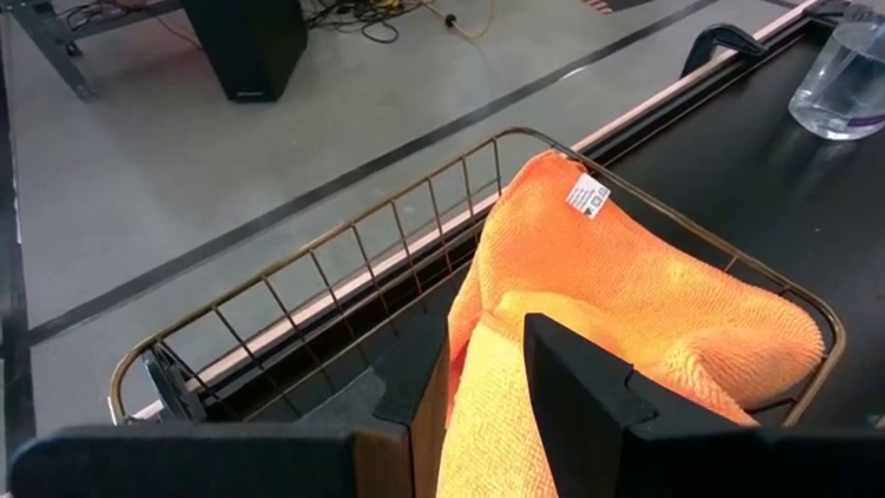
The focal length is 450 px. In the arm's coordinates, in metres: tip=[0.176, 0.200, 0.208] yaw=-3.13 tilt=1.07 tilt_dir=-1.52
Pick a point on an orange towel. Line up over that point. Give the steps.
Orange towel: pixel (716, 338)
Going straight down, the gripper lands at: (488, 441)
Error right in the picture: about 0.081 m
Error up in the picture: about 0.022 m
Picture right, in the arm's axes = (cos(yaw), sin(yaw)) = (cos(-3.13), sin(-3.13)) = (-1.000, -0.012)
Picture up, in the arm's axes = (-sin(yaw), cos(yaw)) = (0.012, -1.000)
Move = error right * picture right + error up * picture up = 0.081 * (-1.000, -0.012) + 0.022 * (0.012, -1.000) = (-0.081, -0.023) m
Target = tip + move = (0.176, 0.200) + (-0.081, -0.023) = (0.095, 0.177) m
Length of the move = sqrt((-0.081)^2 + (-0.023)^2) = 0.084 m
Lined up before the move (within 0.02 m)? 0.084 >= 0.02, so no
